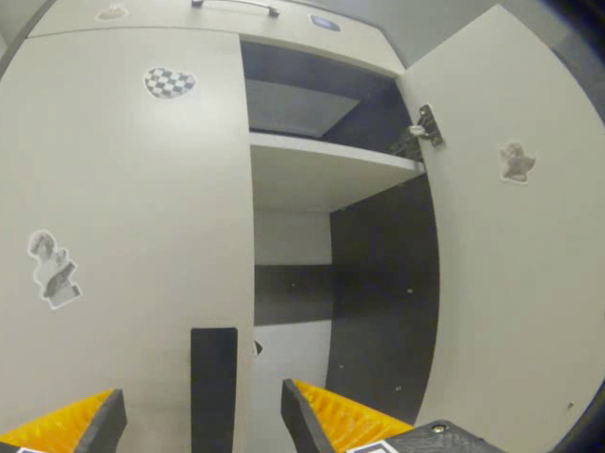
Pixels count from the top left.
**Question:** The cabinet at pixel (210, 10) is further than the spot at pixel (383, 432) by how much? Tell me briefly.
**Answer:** It's 0.194 meters deeper.

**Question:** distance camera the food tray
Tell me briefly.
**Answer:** I can't answer that: there isn't a food tray in the photo.

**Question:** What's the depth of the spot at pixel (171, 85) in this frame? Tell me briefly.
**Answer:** Roughly 0.236 meters.

